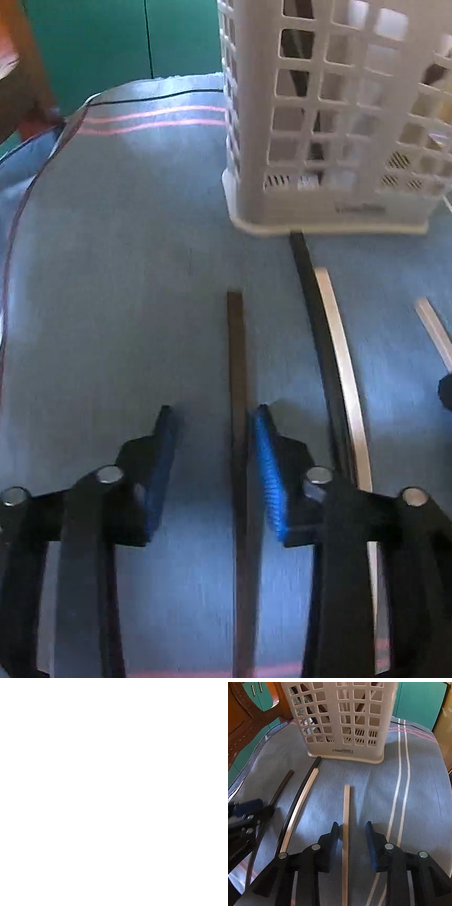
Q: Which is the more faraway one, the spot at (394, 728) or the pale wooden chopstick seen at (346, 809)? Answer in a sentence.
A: Of the spot at (394, 728) and the pale wooden chopstick seen at (346, 809), the camera is farther from the spot at (394, 728).
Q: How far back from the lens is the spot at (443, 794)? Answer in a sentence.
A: The camera is separated from the spot at (443, 794) by 11.4 centimeters.
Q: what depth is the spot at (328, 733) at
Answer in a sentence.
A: The distance from the camera to the spot at (328, 733) is 14.8 centimeters.
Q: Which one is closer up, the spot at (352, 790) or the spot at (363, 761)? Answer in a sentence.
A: Between the spot at (352, 790) and the spot at (363, 761), the lens is nearest to the spot at (352, 790).
